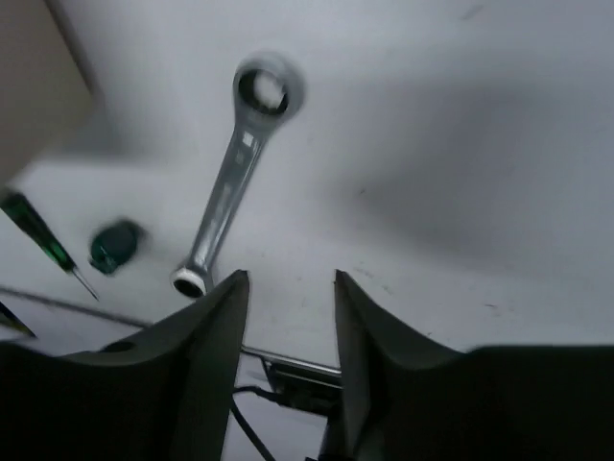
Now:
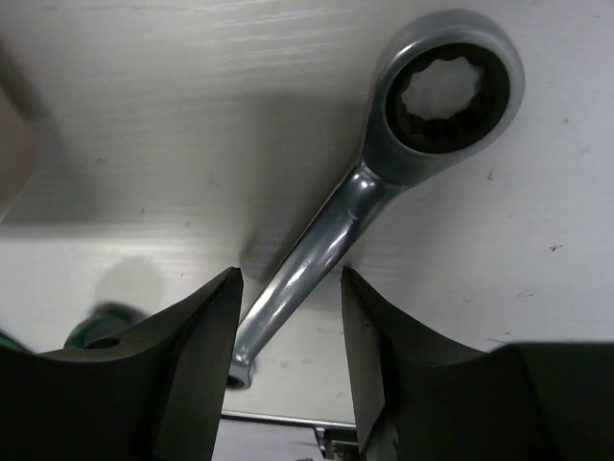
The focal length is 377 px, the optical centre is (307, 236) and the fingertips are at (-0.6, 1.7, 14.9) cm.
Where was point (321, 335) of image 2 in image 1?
[252, 257]
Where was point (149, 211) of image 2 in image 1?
[148, 152]
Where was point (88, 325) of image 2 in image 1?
[107, 230]
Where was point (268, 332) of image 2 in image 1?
[217, 246]
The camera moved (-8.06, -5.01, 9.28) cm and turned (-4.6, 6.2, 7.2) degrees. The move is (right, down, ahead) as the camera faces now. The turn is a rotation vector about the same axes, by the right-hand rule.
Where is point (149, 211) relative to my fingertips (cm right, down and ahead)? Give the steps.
Match in image 1: (148, 152)
Lens distortion: small
Corrected for the turn = (148, 152) rotated by (4.6, -6.2, -7.2) degrees = (81, 139)
Parallax in y = 139 - 211 = -72 px
Pixels from centre = 139 - 236 = -97 px
Depth = (focal length * move down - pixels from centre * move ahead) / parallax = (377 * (-5.01) - (-97) * 9.28) / (-72) = (-1888.77 - (-900.16)) / (-72) = -988.61 / (-72) = 13.7 cm
Right of the camera = (x - centre x) * depth / focal length = (149 - 307) * 13.7 / 377 = -5.7 cm
Down from the camera = (y - centre y) * depth / focal length = (211 - 236) * 13.7 / 377 = -0.9 cm
Offset = (right, down, depth) - fingertips = (-5.7, -0.9, 13.7) - (-0.6, 1.7, 14.9) = (-5.1, -2.6, -1.2) cm
If I closed now, would that point be between the fingertips? no
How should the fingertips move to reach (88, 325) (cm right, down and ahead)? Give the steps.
Match in image 1: (107, 230)
Lens distortion: small
Corrected for the turn = (107, 230) rotated by (4.6, -6.2, -7.2) degrees = (50, 228)
Parallax in y = 228 - 325 = -97 px
Pixels from centre = 228 - 236 = -8 px
Depth = (focal length * move down - pixels from centre * move ahead) / parallax = (377 * (-5.01) - (-8) * 9.28) / (-97) = (-1888.77 - (-74.24)) / (-97) = -1814.53 / (-97) = 18.7 cm
Right of the camera = (x - centre x) * depth / focal length = (88 - 307) * 18.7 / 377 = -10.9 cm
Down from the camera = (y - centre y) * depth / focal length = (325 - 236) * 18.7 / 377 = 4.4 cm
Offset = (right, down, depth) - fingertips = (-10.9, 4.4, 18.7) - (-0.6, 1.7, 14.9) = (-10.3, 2.7, 3.8) cm
If I closed now, would that point be between the fingertips? no
